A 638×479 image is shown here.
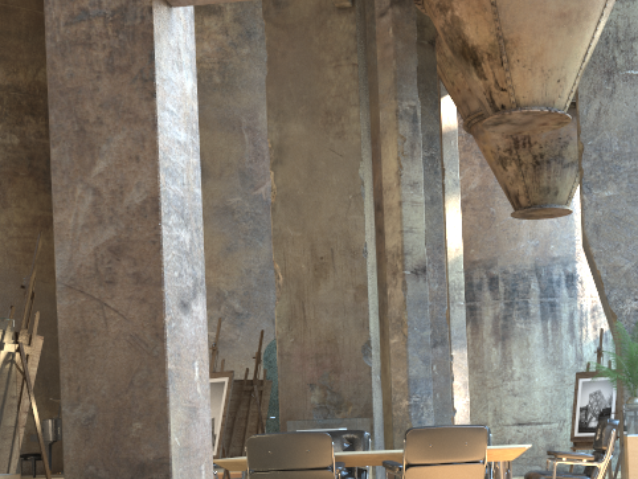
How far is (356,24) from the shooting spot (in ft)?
45.1

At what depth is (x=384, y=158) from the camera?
12.7 meters

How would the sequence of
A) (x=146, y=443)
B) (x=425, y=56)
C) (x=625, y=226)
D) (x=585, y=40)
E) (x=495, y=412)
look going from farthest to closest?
(x=495, y=412) → (x=425, y=56) → (x=625, y=226) → (x=585, y=40) → (x=146, y=443)

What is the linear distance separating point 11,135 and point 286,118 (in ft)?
33.4

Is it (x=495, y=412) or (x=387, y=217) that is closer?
(x=387, y=217)

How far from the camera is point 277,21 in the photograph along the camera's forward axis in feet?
45.8

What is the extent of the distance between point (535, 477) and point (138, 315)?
3666 mm

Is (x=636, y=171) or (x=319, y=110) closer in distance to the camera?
(x=636, y=171)

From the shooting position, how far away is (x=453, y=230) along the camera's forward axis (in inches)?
672

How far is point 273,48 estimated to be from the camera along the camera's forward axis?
45.7ft

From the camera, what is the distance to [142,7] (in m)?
6.67

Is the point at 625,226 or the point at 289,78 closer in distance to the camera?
the point at 625,226

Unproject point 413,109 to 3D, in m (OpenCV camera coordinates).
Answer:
(1.02, -1.36, 12.68)

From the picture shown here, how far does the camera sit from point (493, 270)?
1943 cm

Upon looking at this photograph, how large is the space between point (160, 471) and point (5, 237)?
16.6 metres

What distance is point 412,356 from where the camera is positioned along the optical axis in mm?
12158

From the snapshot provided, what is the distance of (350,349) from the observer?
1320cm

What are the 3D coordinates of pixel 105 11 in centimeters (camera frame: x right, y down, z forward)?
(-114, -121, 671)

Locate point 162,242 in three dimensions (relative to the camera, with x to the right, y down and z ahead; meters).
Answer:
(-0.84, 0.03, 6.45)

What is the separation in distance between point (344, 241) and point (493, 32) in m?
3.63

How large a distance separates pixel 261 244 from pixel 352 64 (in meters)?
7.57

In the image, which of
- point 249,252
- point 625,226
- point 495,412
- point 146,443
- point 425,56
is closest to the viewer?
point 146,443

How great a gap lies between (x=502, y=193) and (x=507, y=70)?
30.1 feet
